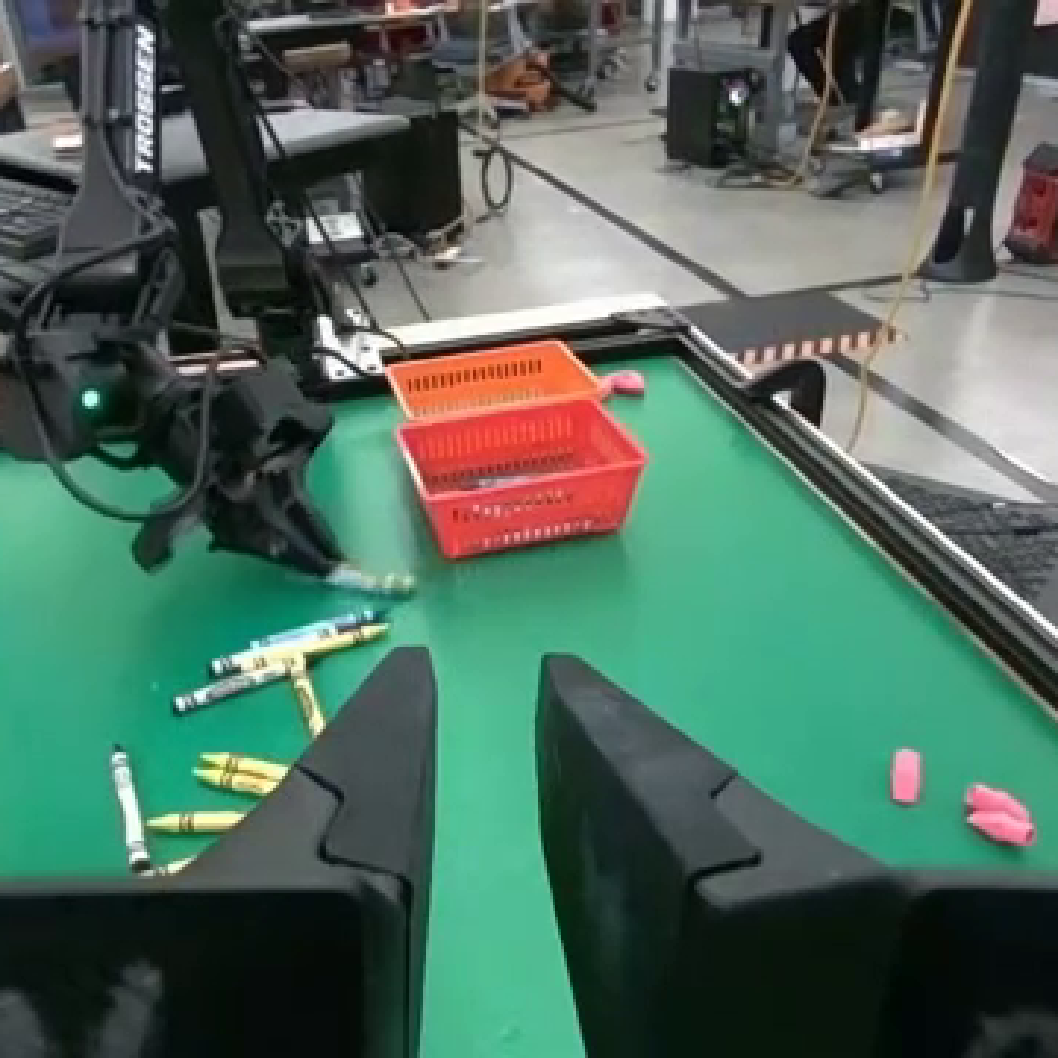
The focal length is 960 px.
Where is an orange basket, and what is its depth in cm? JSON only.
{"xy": [556, 451], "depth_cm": 73.4}
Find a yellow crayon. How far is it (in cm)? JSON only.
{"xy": [186, 821], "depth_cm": 46.0}
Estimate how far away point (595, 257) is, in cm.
353.5
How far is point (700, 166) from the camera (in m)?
4.60
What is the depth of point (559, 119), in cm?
527.7
